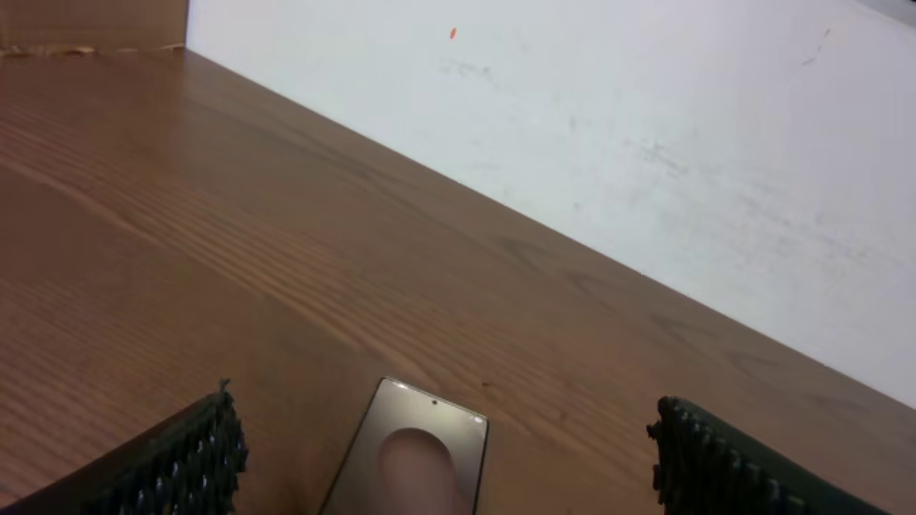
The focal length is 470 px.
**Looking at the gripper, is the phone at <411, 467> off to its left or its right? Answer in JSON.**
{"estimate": "left"}

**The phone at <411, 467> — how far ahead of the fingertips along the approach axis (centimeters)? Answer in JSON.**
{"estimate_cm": 11.6}

